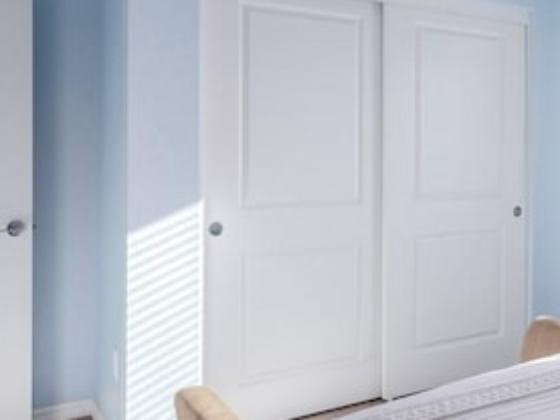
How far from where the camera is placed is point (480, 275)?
3454 mm

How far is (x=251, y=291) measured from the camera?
300cm

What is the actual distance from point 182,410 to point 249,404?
1.22 m

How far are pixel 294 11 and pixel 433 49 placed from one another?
78 cm

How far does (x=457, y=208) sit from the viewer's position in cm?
335

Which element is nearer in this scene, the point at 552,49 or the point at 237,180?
the point at 237,180

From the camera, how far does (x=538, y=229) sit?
11.6ft

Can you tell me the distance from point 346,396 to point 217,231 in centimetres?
106

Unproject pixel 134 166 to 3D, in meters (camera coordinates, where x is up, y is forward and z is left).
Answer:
(0.17, 2.64, 0.53)

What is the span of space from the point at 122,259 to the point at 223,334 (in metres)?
0.55

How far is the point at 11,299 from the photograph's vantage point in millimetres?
3087

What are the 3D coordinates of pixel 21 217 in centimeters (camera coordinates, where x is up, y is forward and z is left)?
(-2, 307, 106)

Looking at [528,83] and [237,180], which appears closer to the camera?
[237,180]

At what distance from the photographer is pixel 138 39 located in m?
2.60

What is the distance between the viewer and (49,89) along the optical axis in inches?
127

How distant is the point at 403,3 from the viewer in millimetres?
3118

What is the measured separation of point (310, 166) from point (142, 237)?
0.80m

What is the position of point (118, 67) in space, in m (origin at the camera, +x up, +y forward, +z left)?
(0.58, 2.75, 0.62)

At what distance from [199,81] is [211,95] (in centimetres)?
14

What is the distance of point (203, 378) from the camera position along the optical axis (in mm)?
2891
